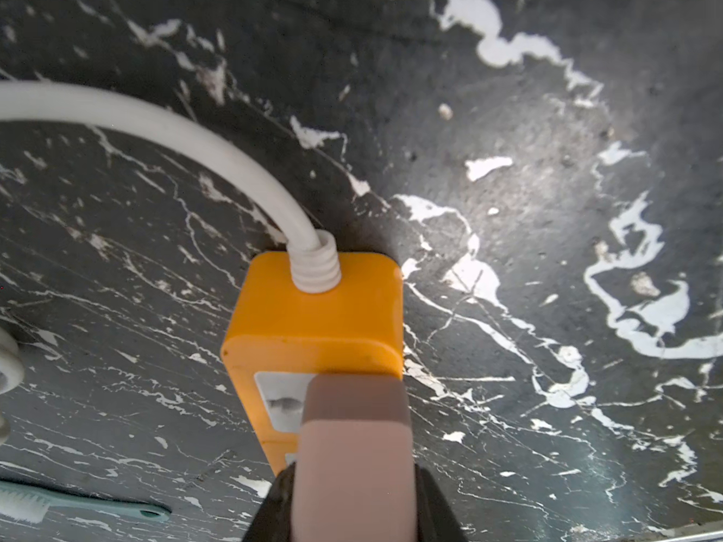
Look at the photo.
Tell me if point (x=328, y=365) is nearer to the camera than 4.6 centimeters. No
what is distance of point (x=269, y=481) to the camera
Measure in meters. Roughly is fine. 0.23 meters
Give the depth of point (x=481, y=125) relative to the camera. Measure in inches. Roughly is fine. 3 inches
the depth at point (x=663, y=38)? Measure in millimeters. 73 millimeters
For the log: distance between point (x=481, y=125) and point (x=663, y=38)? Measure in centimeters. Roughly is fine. 4 centimeters
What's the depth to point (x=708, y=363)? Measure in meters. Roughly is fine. 0.13 meters
